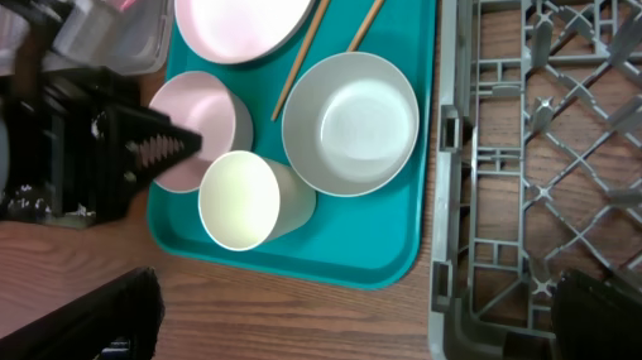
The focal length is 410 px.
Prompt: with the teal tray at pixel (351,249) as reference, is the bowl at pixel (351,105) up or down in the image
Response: Up.

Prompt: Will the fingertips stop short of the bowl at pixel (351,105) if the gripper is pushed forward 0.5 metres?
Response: No.

